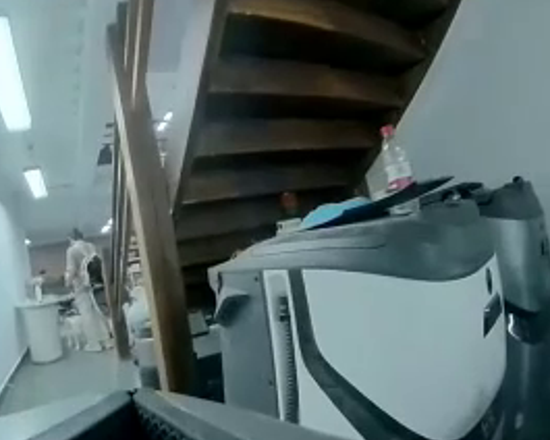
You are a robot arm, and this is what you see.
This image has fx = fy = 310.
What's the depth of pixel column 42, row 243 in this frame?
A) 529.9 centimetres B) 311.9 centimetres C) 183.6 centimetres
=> B) 311.9 centimetres
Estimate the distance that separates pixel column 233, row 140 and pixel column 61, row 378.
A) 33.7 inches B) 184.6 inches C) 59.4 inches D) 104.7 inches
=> D) 104.7 inches
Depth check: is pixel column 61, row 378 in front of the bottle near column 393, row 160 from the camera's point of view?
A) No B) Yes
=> A) No
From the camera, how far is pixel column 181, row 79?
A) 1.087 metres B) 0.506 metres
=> A) 1.087 metres
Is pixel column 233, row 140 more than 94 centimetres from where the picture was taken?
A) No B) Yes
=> B) Yes
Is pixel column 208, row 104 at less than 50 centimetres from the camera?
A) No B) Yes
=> A) No
